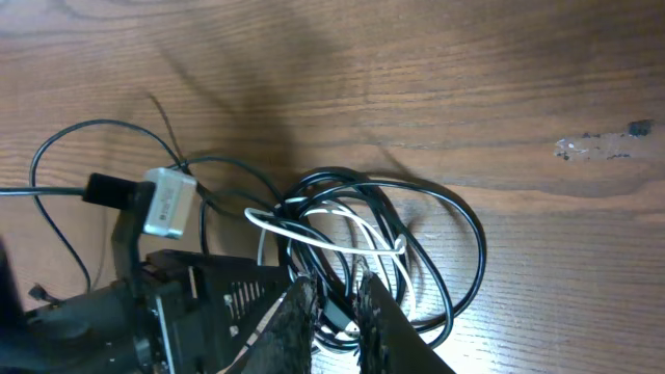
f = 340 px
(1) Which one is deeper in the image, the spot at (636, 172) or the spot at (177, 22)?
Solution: Farther: the spot at (177, 22)
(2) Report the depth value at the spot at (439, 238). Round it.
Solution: I'd say 0.25m.
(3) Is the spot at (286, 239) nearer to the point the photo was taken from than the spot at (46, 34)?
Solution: yes
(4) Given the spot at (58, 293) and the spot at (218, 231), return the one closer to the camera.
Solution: The spot at (218, 231) is nearer the lens.
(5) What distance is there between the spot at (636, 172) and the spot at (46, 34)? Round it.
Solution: 0.64m
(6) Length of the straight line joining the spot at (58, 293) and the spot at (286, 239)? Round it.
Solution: About 0.38m apart.
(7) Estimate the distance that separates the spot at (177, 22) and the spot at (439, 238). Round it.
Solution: approx 0.33m
